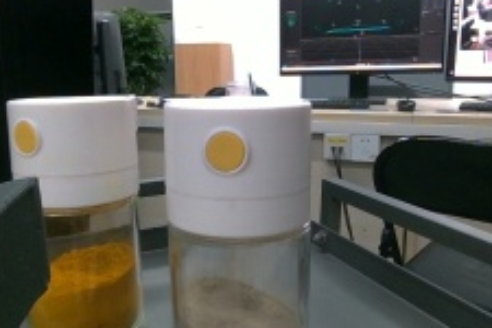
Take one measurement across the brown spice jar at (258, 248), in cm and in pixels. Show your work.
True size ≈ 5.8 cm
Opposite edges: (168, 250), (308, 248)
Size in pixels = √((308 - 168)² + (250 - 248)²) = 140 px
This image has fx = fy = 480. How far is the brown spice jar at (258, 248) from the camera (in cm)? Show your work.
Distance from the camera = focal length · true size / size in pixels = 480 · 5.8 / 140 = 19.9 cm
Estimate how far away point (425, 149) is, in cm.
92.1
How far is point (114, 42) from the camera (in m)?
2.158
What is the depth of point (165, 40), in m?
4.319
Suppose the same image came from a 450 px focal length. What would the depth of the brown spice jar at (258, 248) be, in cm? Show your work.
Distance from the camera = focal length · true size / size in pixels = 450 · 5.8 / 140 = 18.6 cm
